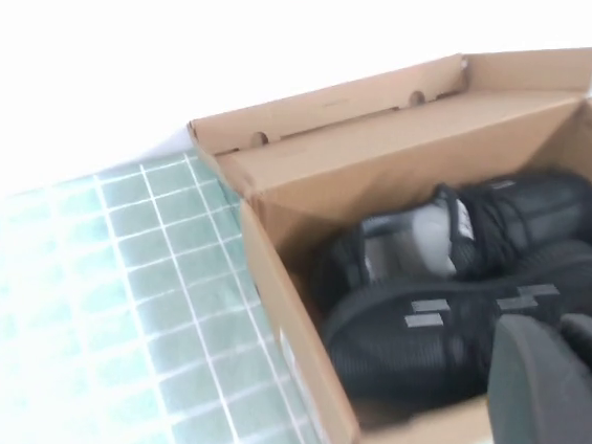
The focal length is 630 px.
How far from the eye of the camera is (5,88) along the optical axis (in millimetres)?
576

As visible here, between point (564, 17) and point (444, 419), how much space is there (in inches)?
21.94

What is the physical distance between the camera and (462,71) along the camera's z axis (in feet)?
2.376

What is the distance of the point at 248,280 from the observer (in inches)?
23.31

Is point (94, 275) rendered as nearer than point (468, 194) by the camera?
No

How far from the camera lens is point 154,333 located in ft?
1.841

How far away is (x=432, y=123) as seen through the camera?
0.579 m

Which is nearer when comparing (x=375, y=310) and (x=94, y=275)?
(x=375, y=310)

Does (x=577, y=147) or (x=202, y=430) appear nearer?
(x=202, y=430)

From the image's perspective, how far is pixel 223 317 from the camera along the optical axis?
22.39 inches

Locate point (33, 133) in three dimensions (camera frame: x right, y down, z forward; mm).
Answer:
(-255, -86, 623)

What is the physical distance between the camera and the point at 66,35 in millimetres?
557

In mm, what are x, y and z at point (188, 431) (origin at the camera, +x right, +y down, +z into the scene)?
(-86, 168, 506)

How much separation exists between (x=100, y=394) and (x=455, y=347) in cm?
29.2

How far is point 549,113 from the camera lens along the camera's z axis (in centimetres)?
55.1

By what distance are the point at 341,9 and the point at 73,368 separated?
0.419m

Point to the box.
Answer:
(287, 273)

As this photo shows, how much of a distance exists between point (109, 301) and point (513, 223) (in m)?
0.363
